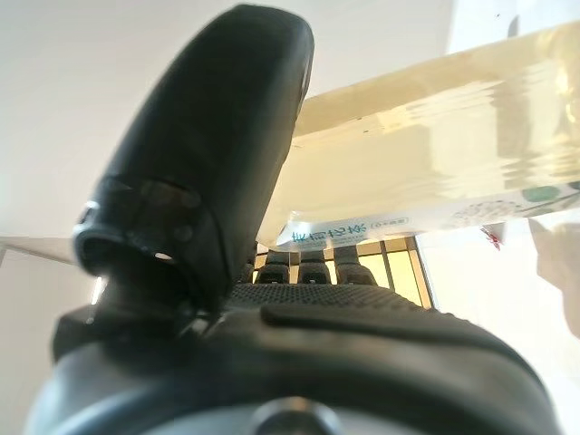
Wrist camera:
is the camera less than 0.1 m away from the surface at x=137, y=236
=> yes
